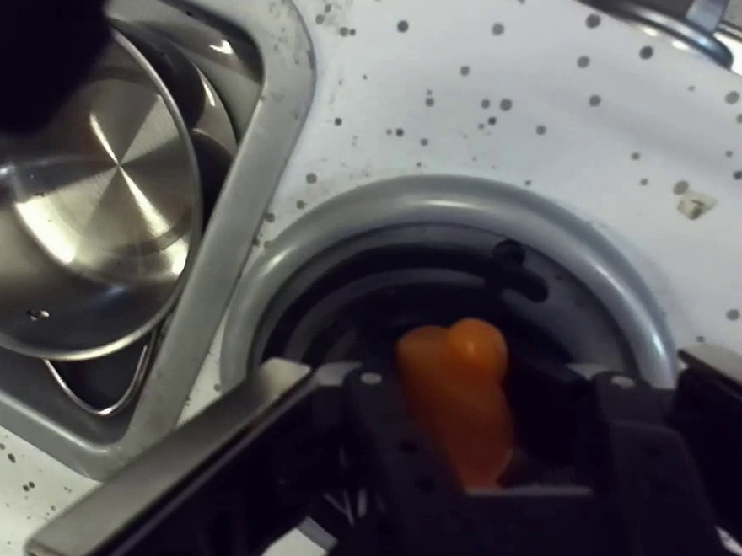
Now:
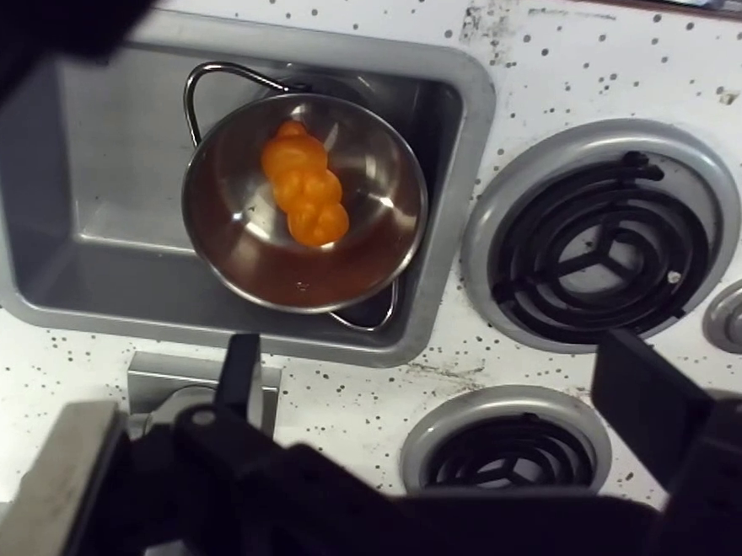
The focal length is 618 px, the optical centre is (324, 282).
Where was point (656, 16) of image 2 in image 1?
[592, 17]
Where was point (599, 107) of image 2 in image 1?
[476, 152]
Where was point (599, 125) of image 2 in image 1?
[471, 182]
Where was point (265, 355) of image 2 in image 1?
out of view
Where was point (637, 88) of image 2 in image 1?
[542, 137]
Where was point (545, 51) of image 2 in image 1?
[403, 25]
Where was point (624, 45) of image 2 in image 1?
[531, 52]
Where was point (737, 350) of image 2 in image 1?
out of view
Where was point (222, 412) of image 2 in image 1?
on the gripper
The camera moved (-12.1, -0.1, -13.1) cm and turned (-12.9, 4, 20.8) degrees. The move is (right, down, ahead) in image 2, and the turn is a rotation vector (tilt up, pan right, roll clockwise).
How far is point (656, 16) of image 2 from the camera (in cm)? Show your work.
Same point in image 1: (592, 17)
Lens distortion: small
Without the rotation = (592, 17) rotated by (12.9, -4, -20.8) degrees = (428, -243)
Parallax in y = -243 - 16 = -259 px
Pixels from centre = -243 - 282 = -525 px
Depth = (focal length × move down - pixels from centre × move ahead) / parallax = (618 × (-0.1) - (-525) × (-13.1)) / (-259) = (-61.8 - 6877.5) / (-259) = -6939.3 / (-259) = 26.8 cm
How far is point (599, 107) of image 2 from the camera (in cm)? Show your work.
Same point in image 1: (476, 152)
Lens distortion: small
Without the rotation = (476, 152) rotated by (12.9, -4, -20.8) degrees = (357, -40)
Parallax in x = 357 - 599 = -242 px
Pixels from centre = 357 - 324 = 33 px
Depth = (focal length × move right - pixels from centre × move ahead) / parallax = (618 × (-12.1) - 33 × (-13.1)) / (-242) = (-7477.8 - (-432.3)) / (-242) = -7045.5 / (-242) = 29.1 cm
